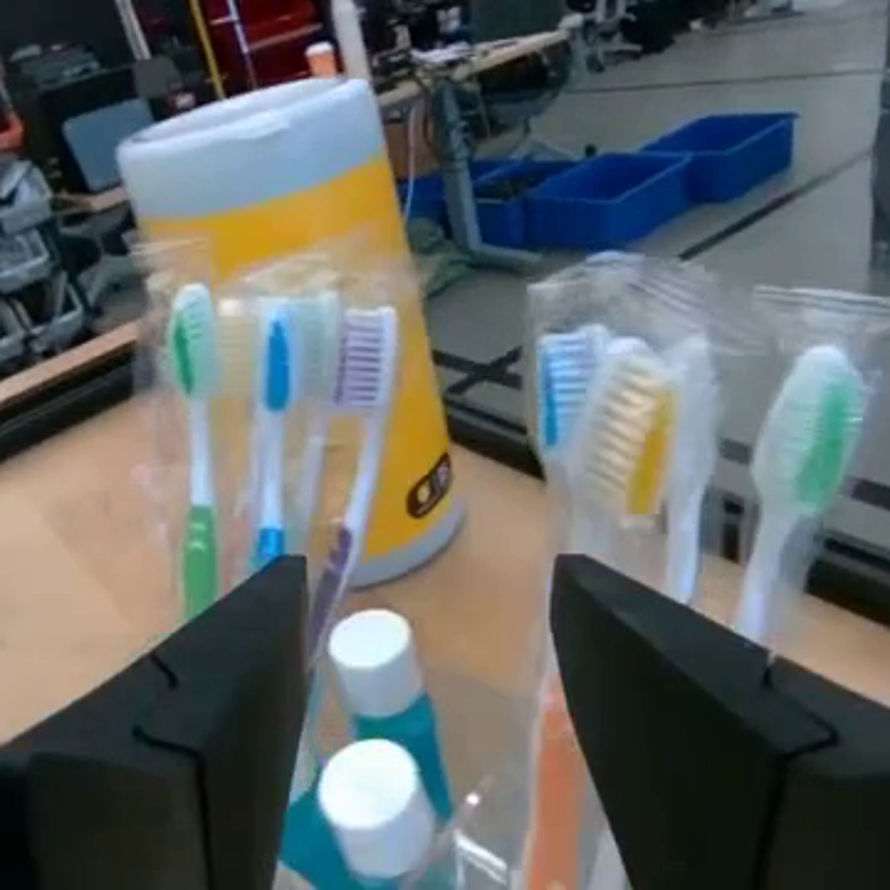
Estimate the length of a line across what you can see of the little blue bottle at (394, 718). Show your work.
Physical span ≈ 2.1 cm
Edge pixels: (358, 729), (432, 708)
Apparent span = sqrt((432 - 358)^2 + (729 - 708)^2) = 77 px
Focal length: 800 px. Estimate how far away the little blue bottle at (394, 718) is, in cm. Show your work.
Depth = focal length * physical span / apparent span = 800 * 2.1 / 77 = 21.8 cm
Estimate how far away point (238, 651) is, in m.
0.075
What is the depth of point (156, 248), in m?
0.313
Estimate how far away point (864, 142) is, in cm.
309.6
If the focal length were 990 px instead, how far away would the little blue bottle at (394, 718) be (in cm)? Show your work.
Depth = focal length * physical span / apparent span = 990 * 2.1 / 77 = 27.0 cm
